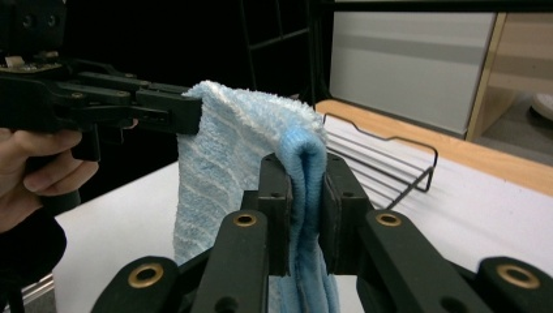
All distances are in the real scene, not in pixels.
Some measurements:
Straight-line distance, the spot at [393, 69] to the spot at [438, 72]: 0.24 metres.
Straight-line distance, the spot at [354, 33] to the spot at [338, 86]: 0.36 metres.
Straight-line distance, the spot at [436, 189] to the spot at [110, 221]: 0.45 metres.
The z-distance from the camera to the spot at [354, 33] is 1.61 metres.
From the camera's viewpoint, the farther of the spot at [436, 189] and the spot at [438, 72] is the spot at [438, 72].
